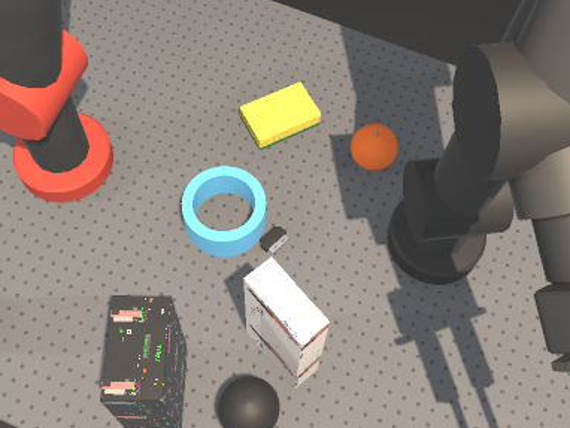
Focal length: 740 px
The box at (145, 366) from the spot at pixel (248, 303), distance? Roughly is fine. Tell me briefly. My estimate is 0.13 meters.
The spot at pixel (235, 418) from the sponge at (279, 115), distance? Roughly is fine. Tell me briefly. My estimate is 0.40 meters.
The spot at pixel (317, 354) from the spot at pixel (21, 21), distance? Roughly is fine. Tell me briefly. My estimate is 0.43 meters.
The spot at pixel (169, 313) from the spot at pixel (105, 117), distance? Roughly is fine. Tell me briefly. My estimate is 0.40 meters.
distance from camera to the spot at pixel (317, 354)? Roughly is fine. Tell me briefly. Looks like 0.78 meters.
